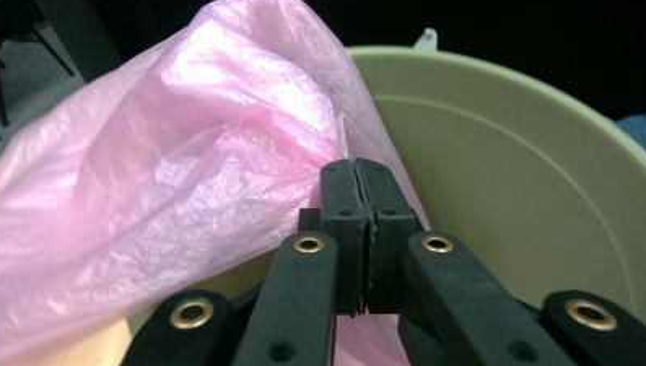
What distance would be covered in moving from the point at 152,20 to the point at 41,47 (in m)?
1.24

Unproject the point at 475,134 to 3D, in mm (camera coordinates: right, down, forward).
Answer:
(96, -31, 220)

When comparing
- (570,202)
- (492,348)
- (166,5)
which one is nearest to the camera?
(492,348)

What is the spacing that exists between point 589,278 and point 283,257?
0.564 feet

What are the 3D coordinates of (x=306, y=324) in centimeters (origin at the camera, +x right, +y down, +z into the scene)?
(-0.3, 2.2, 5.4)

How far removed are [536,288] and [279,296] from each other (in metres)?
0.20

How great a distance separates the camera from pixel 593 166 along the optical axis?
0.550 ft

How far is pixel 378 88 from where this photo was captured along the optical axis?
0.23 m

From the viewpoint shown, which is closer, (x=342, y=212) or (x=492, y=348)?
(x=492, y=348)

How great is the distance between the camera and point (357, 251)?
84 millimetres

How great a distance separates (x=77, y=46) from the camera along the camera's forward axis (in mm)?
1287

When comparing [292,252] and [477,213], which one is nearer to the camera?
[292,252]

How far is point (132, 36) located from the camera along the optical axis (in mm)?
1352

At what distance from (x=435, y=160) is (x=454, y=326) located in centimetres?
20.2

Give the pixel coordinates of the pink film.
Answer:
[181,178]

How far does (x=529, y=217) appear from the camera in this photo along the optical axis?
8.14 inches

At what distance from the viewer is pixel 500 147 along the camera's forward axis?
0.695 ft

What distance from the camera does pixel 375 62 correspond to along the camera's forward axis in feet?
0.73
